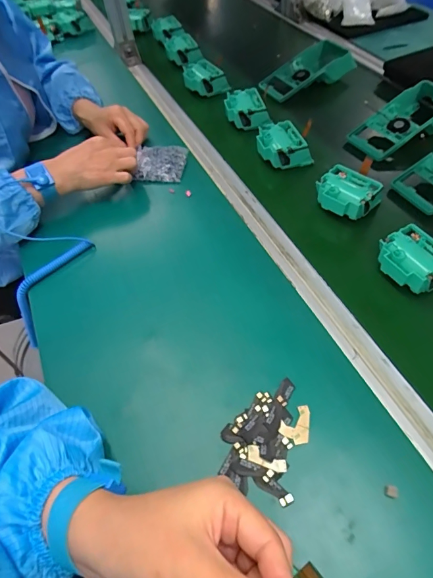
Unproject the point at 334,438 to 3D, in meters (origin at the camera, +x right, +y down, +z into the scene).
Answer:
(0.110, 0.140, 0.353)

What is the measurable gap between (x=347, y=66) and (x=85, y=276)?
2.221 ft

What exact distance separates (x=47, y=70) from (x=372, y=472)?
32.33 inches

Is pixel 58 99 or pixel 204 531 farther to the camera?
pixel 58 99

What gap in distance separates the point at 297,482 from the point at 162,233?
1.188 ft

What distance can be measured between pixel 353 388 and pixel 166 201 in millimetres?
378

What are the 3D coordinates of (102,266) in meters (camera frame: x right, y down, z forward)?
(-0.157, -0.032, 0.525)

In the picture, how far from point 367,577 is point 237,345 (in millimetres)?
229

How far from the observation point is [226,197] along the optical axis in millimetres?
570

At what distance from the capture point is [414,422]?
1.162 feet

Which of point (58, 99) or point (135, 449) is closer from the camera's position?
point (135, 449)

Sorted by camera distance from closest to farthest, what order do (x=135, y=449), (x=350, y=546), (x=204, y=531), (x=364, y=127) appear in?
(x=204, y=531), (x=350, y=546), (x=135, y=449), (x=364, y=127)

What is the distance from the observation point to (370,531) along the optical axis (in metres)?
0.308

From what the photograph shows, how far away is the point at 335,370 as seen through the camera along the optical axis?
39.0 centimetres

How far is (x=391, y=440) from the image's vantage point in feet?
1.138

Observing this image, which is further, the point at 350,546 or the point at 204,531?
the point at 350,546

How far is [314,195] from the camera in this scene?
55.9 cm

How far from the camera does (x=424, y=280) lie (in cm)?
42.0

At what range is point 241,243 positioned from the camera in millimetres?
518

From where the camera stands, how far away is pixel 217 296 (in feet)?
1.563

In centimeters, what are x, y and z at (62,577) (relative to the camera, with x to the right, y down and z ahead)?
(-10.5, 19.7, 26.2)

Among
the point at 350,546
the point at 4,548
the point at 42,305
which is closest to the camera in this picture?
the point at 4,548

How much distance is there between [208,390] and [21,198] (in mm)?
355
